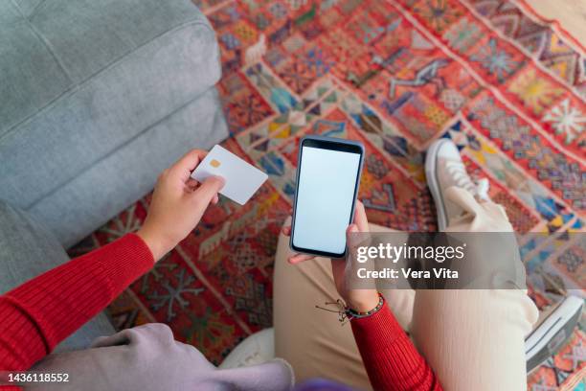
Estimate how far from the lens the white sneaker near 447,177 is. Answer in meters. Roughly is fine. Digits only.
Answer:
1.13
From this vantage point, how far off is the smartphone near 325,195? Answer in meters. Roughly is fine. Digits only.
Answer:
0.82
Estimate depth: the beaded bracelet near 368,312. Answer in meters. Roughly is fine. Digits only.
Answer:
0.72
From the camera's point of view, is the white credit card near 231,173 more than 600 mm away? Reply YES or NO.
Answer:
YES
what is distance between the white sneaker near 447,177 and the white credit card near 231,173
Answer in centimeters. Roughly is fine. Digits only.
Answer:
46
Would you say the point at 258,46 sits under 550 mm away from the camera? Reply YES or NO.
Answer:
NO
